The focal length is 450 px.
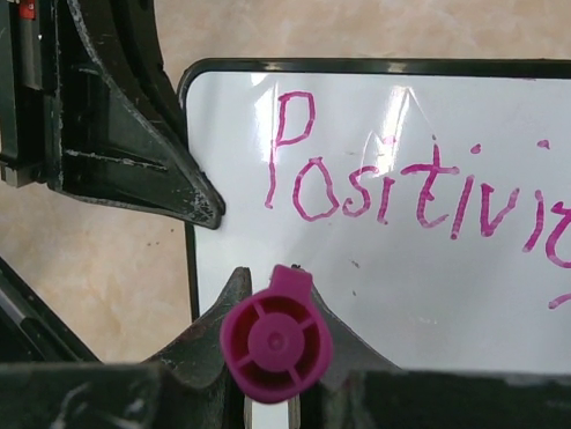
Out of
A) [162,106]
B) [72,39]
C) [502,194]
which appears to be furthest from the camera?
[162,106]

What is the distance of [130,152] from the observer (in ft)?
0.717

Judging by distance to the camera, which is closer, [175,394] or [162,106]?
[175,394]

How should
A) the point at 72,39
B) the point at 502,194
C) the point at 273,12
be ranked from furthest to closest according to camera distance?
the point at 273,12 → the point at 72,39 → the point at 502,194

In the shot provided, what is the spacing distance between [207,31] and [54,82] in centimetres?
25.7

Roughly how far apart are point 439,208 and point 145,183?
0.138 m

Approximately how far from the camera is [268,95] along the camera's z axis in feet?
0.618

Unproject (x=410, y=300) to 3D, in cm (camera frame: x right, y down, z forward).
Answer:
(5.0, 3.4, 18.2)

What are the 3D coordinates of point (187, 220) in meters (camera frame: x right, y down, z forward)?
(-0.047, 0.003, 0.221)

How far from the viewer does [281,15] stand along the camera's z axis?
0.398 meters

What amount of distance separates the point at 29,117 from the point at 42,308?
23.6cm

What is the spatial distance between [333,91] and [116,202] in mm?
119

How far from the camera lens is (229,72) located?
19.4 centimetres

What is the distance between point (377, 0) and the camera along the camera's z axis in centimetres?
36.3

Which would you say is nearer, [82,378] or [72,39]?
[82,378]

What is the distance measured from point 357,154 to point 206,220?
8.2 cm

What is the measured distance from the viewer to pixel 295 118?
0.185m

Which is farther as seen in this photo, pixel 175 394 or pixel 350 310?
pixel 350 310

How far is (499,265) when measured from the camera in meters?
0.162

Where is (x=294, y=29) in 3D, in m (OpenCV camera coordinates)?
(0.007, -0.158, 0.387)

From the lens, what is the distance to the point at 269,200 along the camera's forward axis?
203mm

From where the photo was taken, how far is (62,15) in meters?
0.189

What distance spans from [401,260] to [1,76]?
0.188 m
